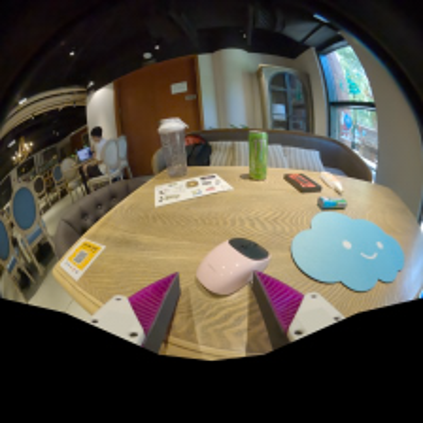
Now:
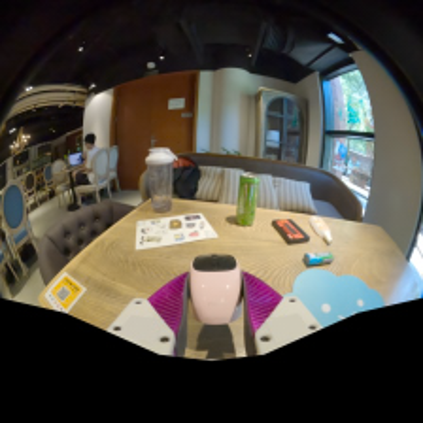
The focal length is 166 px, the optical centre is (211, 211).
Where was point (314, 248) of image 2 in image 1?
[327, 196]
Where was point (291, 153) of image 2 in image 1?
[299, 126]
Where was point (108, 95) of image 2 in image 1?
[108, 89]
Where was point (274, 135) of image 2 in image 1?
[280, 108]
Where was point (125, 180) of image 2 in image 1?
[137, 168]
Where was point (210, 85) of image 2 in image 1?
[210, 67]
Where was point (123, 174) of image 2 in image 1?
[134, 162]
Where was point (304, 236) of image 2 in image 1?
[317, 186]
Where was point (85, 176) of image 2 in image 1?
[97, 167]
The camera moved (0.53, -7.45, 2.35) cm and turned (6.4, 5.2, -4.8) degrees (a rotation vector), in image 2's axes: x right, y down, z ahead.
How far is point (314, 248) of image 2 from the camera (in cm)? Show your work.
Match in image 1: (327, 196)
Lens distortion: too large to triangulate
Depth ≈ 38.6 cm
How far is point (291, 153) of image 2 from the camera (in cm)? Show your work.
Match in image 1: (299, 126)
Lens distortion: too large to triangulate
Depth ≈ 241.5 cm
